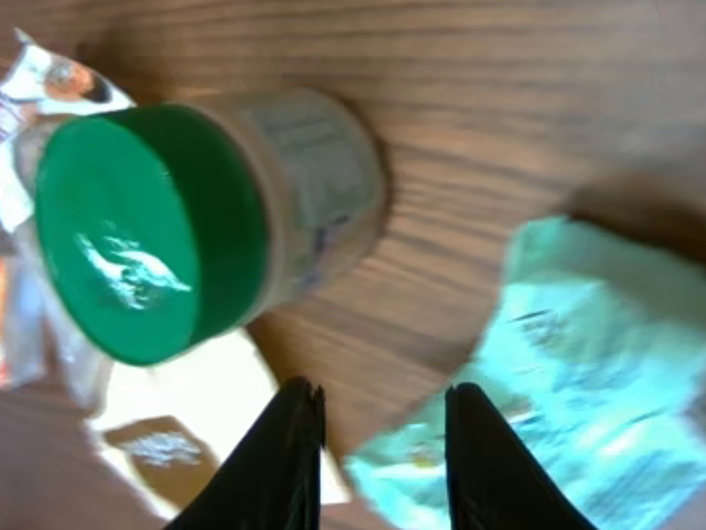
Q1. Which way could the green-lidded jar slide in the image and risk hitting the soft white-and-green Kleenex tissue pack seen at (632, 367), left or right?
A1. right

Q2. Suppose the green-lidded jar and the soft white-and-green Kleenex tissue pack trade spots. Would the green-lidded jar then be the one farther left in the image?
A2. no

